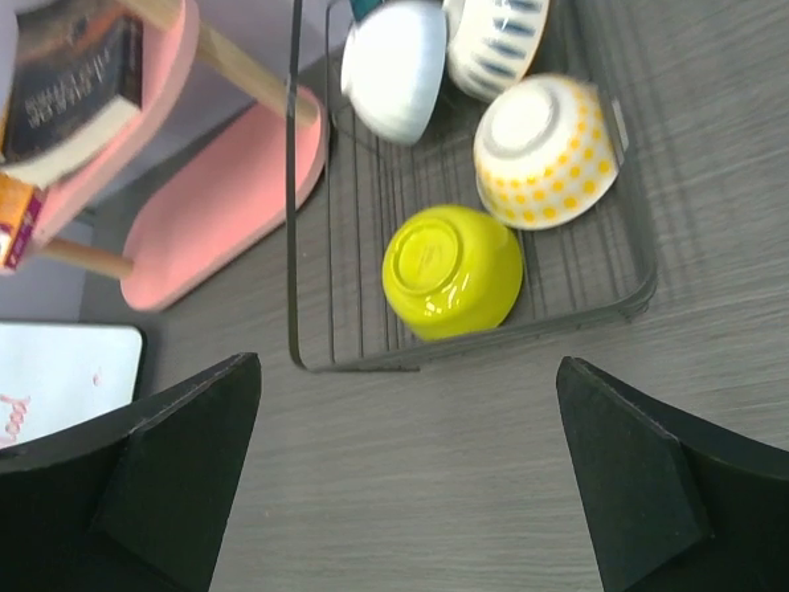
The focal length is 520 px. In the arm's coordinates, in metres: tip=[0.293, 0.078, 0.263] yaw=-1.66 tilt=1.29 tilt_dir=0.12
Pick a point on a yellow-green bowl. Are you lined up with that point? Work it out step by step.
Yellow-green bowl: at (453, 261)
Going straight down, the gripper lands at: (625, 434)
Gap right in the picture ~ -0.081 m
Gap up in the picture ~ 0.115 m
Picture right, in the arm's axes = (cos(yaw), sin(yaw)) = (cos(-1.66), sin(-1.66)) = (-0.089, -0.996)
Picture up, in the arm's axes = (-sin(yaw), cos(yaw)) = (0.996, -0.089)
Move = gap right * picture right + gap up * picture up = -0.081 * (-0.089, -0.996) + 0.115 * (0.996, -0.089) = (0.122, 0.070) m
Target = tip + move = (0.293, 0.078) + (0.122, 0.070) = (0.415, 0.148) m
Length of the move = sqrt(0.122**2 + 0.070**2) = 0.141 m
Lined up (within 0.02 m)? 0.141 >= 0.02, so no
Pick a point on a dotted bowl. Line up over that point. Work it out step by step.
Dotted bowl: at (547, 166)
Going straight down, the gripper lands at: (625, 434)
Gap right in the picture ~ -0.010 m
Gap up in the picture ~ 0.169 m
Picture right, in the arm's axes = (cos(yaw), sin(yaw)) = (cos(-1.66), sin(-1.66)) = (-0.089, -0.996)
Picture up, in the arm's axes = (-sin(yaw), cos(yaw)) = (0.996, -0.089)
Move = gap right * picture right + gap up * picture up = -0.010 * (-0.089, -0.996) + 0.169 * (0.996, -0.089) = (0.169, -0.005) m
Target = tip + move = (0.293, 0.078) + (0.169, -0.005) = (0.462, 0.073) m
Length of the move = sqrt(0.169**2 + (-0.005)**2) = 0.169 m
Lined up before the move (within 0.02 m)? 0.169 >= 0.02, so no
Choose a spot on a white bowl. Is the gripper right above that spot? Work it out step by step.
White bowl: at (393, 57)
Going straight down, the gripper lands at: (625, 434)
Gap right in the picture ~ -0.106 m
Gap up in the picture ~ 0.279 m
Picture right, in the arm's axes = (cos(yaw), sin(yaw)) = (cos(-1.66), sin(-1.66)) = (-0.089, -0.996)
Picture up, in the arm's axes = (-sin(yaw), cos(yaw)) = (0.996, -0.089)
Move = gap right * picture right + gap up * picture up = -0.106 * (-0.089, -0.996) + 0.279 * (0.996, -0.089) = (0.287, 0.081) m
Target = tip + move = (0.293, 0.078) + (0.287, 0.081) = (0.580, 0.159) m
Length of the move = sqrt(0.287**2 + 0.081**2) = 0.298 m
Lined up (within 0.02 m)? 0.298 >= 0.02, so no
